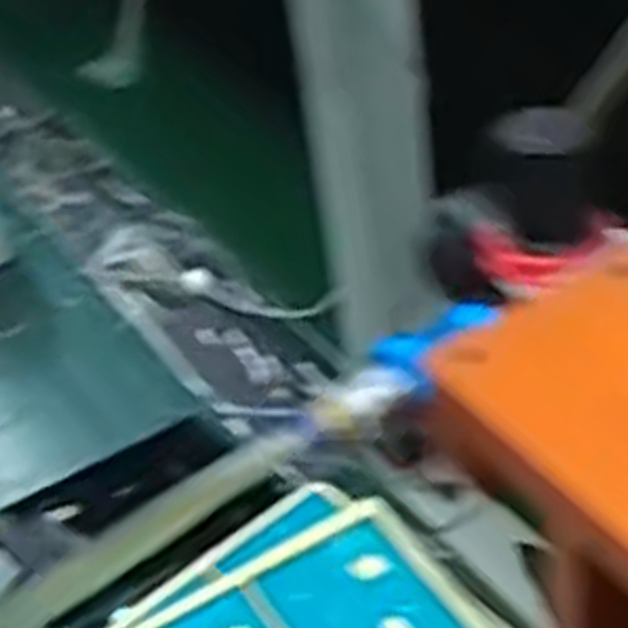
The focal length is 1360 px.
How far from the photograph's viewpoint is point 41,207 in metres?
1.104

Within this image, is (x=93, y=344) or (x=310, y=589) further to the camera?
(x=93, y=344)

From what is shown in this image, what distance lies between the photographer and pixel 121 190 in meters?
1.102

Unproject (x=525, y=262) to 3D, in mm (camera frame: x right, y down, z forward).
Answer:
(59, -14, 377)

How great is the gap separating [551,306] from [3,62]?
127.3cm

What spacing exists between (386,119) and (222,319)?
330 mm

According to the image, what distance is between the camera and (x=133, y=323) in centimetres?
97.0

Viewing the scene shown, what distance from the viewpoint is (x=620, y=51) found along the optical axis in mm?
446

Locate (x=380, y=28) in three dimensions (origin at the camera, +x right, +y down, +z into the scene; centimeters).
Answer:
(3.1, -13.2, 63.2)

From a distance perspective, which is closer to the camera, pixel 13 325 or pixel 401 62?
pixel 401 62

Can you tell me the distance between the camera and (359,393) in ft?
1.223

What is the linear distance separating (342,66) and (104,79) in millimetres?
146

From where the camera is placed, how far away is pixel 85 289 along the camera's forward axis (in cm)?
101.0

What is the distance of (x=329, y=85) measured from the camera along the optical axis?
652mm

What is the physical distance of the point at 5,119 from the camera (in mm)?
1235

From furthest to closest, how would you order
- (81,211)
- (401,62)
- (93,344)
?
(81,211), (93,344), (401,62)

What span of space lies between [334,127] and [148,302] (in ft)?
1.234

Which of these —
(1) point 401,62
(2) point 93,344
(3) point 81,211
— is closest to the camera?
(1) point 401,62

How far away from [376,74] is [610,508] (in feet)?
1.256

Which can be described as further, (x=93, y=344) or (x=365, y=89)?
(x=93, y=344)

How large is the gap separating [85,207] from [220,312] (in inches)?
7.45

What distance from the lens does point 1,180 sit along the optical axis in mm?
1164

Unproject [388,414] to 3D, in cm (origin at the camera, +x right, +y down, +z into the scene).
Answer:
(2.1, 2.8, 37.7)
